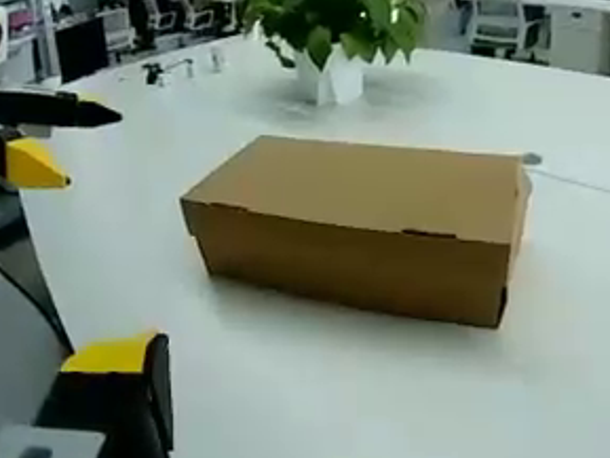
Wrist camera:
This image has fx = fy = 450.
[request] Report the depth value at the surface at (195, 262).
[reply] Approx. 19.1 in.
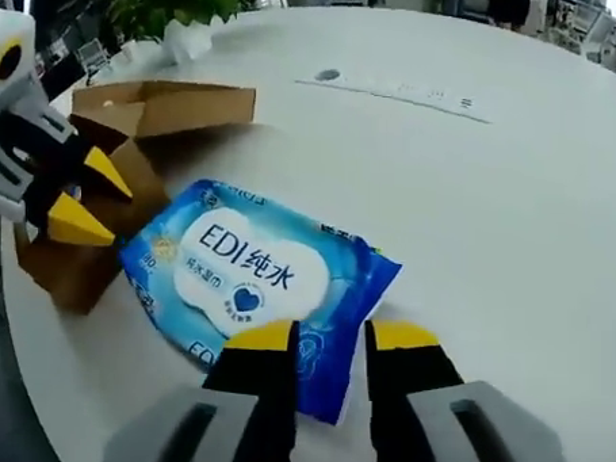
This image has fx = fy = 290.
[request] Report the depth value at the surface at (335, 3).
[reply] Approx. 95.8 in.
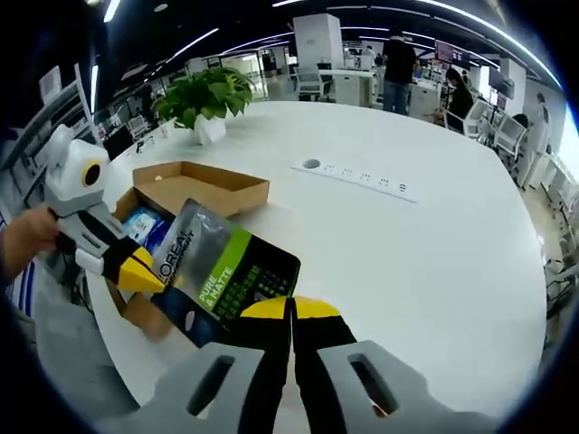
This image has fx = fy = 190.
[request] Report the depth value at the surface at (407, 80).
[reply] Approx. 64.3 in.
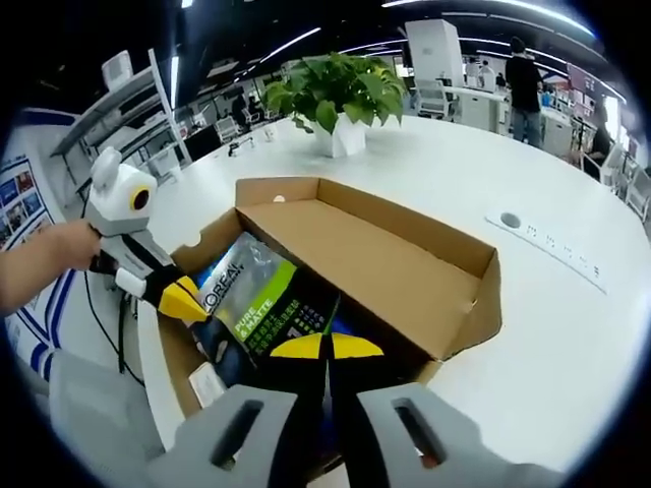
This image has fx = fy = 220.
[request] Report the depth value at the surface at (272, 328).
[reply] Approx. 5.8 in.
